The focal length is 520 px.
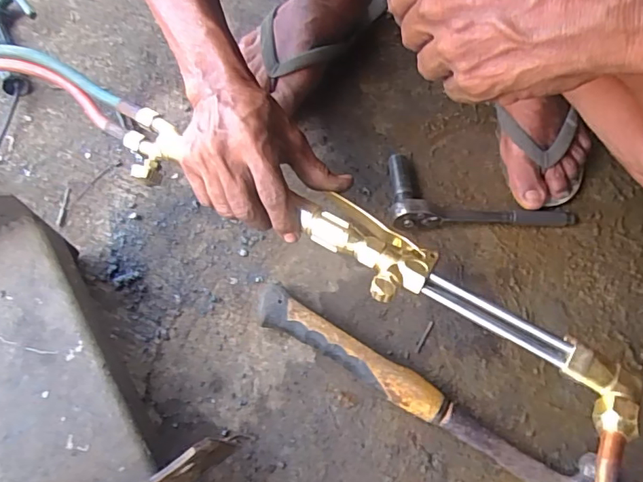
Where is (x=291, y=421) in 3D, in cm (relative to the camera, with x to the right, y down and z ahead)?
(-2.6, 15.5, 44.7)

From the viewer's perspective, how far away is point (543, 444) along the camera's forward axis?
0.456 m

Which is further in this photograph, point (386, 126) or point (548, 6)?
point (386, 126)

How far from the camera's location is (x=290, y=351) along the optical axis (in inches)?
18.55

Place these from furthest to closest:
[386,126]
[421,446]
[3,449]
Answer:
[386,126], [421,446], [3,449]

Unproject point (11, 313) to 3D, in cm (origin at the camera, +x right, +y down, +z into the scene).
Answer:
(-22.2, 5.1, 37.3)

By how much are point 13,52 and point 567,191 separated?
1.875 ft

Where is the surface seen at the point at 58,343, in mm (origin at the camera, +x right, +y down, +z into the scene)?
(-184, 72, 364)

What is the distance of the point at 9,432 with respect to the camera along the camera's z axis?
34.1 cm

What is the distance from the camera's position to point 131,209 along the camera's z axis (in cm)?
50.9

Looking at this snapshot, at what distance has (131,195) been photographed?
516mm

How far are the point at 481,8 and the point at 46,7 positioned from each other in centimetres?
57.4

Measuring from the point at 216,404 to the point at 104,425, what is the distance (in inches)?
4.71

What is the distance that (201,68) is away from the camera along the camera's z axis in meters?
0.426

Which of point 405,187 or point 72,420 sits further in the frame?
point 405,187

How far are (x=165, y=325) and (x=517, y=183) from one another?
0.377 metres

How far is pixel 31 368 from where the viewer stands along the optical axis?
356 millimetres

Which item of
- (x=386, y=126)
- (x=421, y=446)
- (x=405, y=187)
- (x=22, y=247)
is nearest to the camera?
(x=22, y=247)

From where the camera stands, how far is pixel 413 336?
486 millimetres

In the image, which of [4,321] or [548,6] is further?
[4,321]

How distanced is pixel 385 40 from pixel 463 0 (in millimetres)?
409

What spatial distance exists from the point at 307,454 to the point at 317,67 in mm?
381

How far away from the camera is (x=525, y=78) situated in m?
0.238
